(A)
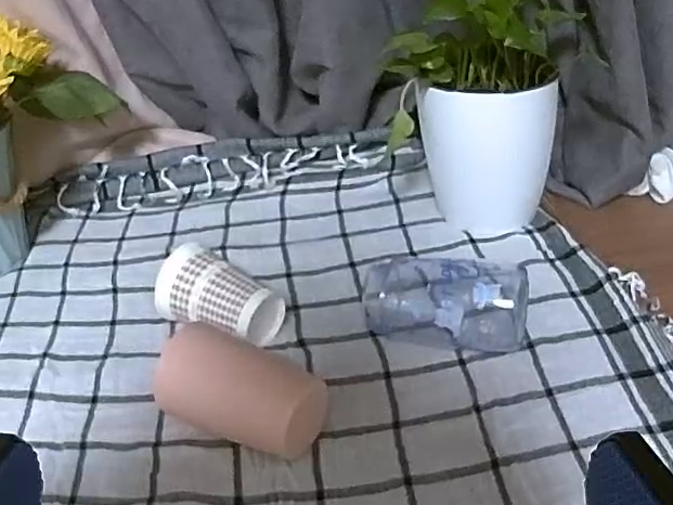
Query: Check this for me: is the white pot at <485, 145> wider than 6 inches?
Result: no
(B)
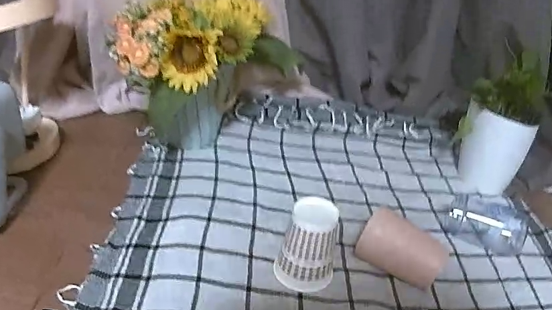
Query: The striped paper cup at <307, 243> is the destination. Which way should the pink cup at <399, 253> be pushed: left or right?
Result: left
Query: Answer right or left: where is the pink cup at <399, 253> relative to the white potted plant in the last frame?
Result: left
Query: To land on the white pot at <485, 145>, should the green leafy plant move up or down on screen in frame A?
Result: down
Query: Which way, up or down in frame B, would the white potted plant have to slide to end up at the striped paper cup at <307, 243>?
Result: down
